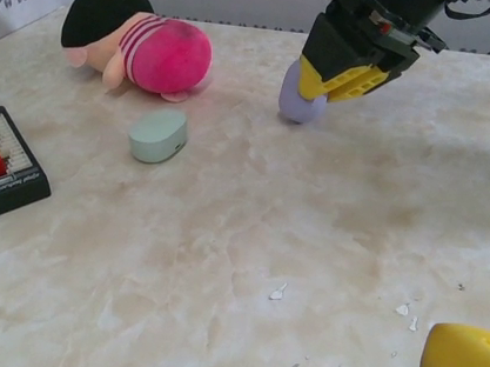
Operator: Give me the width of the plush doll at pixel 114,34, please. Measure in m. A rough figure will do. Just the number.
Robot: 0.09
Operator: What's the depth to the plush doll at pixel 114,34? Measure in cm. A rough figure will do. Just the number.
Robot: 49
